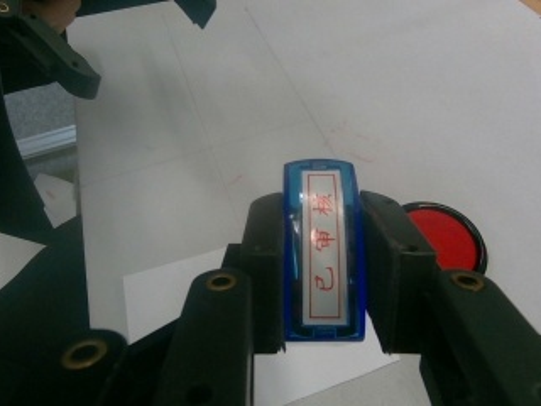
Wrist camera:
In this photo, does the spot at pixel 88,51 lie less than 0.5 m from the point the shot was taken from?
yes
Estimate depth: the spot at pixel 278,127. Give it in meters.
0.320 m, roughly.
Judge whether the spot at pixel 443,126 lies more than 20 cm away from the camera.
yes
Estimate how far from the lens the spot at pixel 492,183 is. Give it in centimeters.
About 27.3 cm.
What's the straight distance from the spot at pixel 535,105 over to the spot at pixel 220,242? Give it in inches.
Just about 11.9 in.
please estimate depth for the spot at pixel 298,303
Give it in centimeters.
The camera is 8.4 cm from the spot at pixel 298,303.
